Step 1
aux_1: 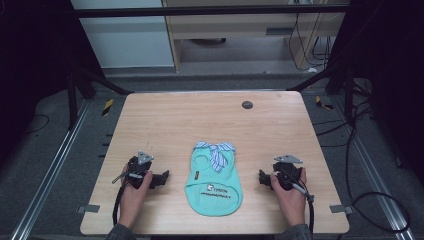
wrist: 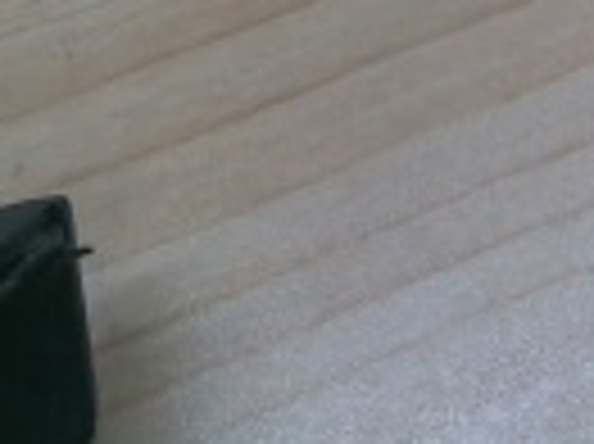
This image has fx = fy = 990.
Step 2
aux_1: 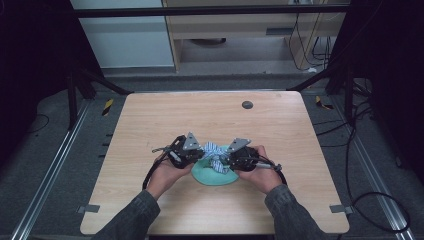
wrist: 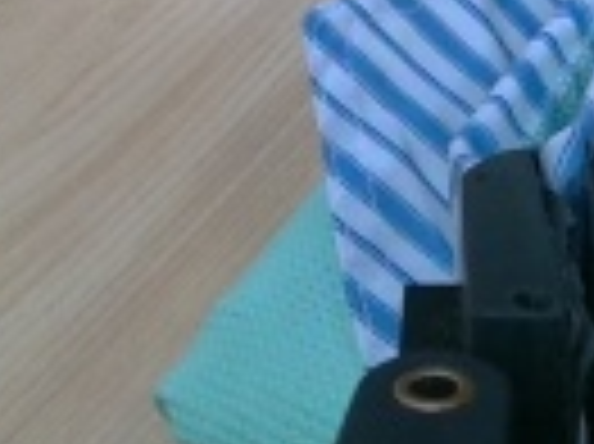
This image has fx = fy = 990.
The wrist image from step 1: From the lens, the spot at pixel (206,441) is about 0.103 m away.
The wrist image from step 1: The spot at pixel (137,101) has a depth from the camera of 0.119 m.
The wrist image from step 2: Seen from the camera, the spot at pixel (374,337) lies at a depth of 0.167 m.
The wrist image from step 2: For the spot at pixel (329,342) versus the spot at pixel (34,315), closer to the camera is the spot at pixel (329,342).
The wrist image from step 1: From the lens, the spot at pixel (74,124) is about 0.120 m away.
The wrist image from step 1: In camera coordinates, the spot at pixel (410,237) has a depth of 0.107 m.
